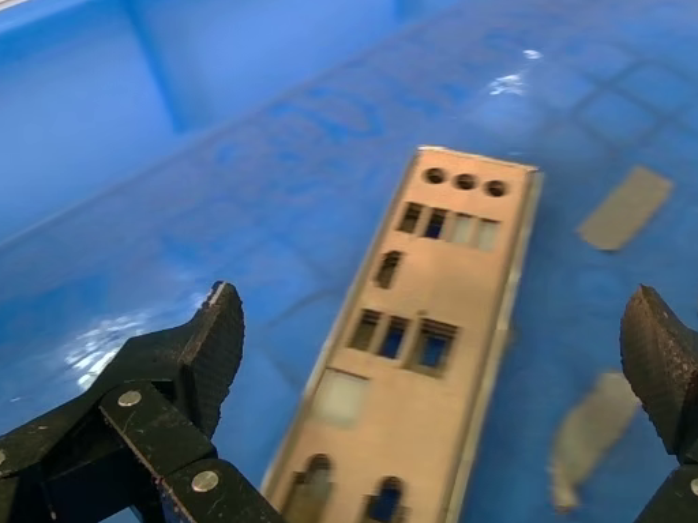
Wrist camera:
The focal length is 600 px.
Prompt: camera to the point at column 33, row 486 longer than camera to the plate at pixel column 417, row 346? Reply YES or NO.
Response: NO.

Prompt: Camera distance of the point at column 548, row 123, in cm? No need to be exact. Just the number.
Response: 26

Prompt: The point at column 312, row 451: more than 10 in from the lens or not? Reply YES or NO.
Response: NO.

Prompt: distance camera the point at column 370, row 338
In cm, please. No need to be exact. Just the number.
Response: 20

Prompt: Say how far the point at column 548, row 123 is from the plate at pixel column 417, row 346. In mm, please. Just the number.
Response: 136

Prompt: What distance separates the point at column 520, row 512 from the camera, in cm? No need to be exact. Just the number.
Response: 16

